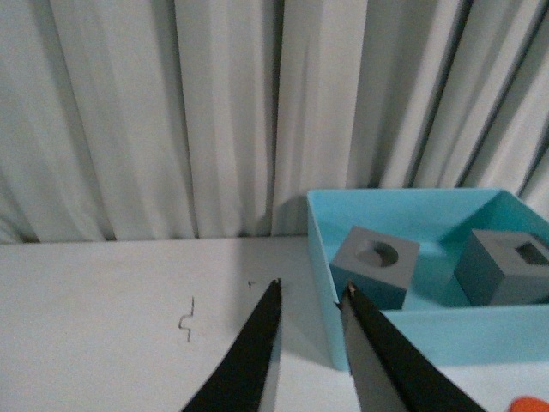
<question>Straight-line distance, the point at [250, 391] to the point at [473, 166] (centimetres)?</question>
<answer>58.8 centimetres</answer>
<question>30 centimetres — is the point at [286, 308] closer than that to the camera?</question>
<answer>No</answer>
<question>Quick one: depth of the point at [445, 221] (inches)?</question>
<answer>21.9 inches</answer>
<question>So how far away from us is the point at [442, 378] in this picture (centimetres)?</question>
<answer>6.5 centimetres</answer>
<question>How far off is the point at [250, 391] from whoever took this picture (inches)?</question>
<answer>2.4 inches</answer>
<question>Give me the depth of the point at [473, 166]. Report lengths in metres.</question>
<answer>0.541 metres</answer>
